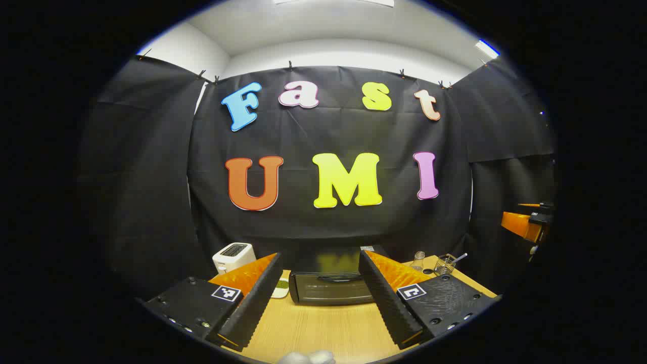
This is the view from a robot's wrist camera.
Prompt: Depth of pixel (415, 180) from the viewer?
Response: 72.6 centimetres

Prompt: Can you tell me which is farther away, pixel (296, 223) or the white toaster at pixel (232, 257)?
Response: Pixel (296, 223)

Prompt: In terms of distance from the camera, by what margin does pixel (411, 186) exceed the electric oven at pixel (331, 283)?
Response: 36.1 centimetres

Prompt: what is the distance from camera to pixel (371, 84) minus the distance to pixel (209, 191)
Response: 11.4 centimetres

Prompt: Depth estimate for pixel (380, 235), please.
Response: 70.2 centimetres

